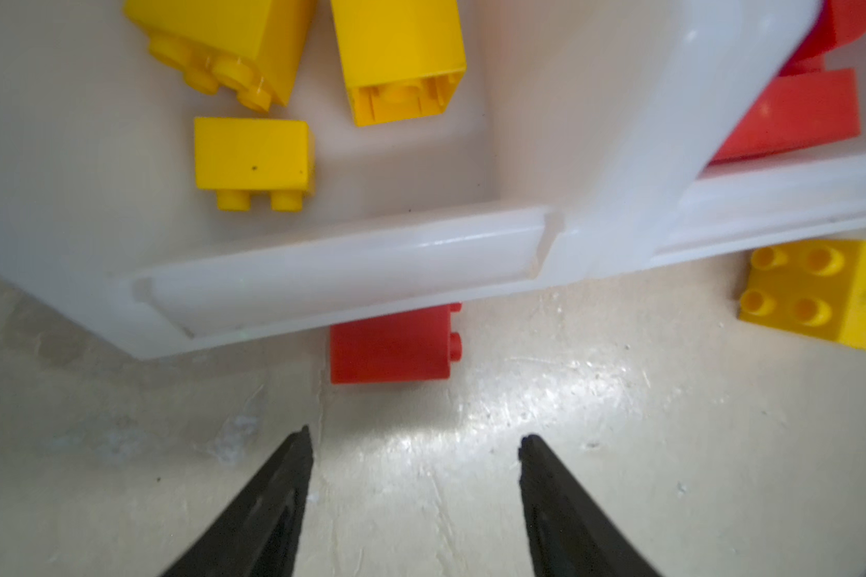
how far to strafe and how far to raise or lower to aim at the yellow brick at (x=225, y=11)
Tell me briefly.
About 47 millimeters to the left and 100 millimeters up.
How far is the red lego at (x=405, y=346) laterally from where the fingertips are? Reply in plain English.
5 millimeters to the left to line up with the red lego at (x=405, y=346).
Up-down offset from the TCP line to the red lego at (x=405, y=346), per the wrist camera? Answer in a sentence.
I'd say 17 millimeters up.
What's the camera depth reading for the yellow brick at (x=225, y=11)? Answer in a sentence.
It's about 84 millimeters away.
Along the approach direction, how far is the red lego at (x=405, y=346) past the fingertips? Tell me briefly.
Still 23 millimeters.
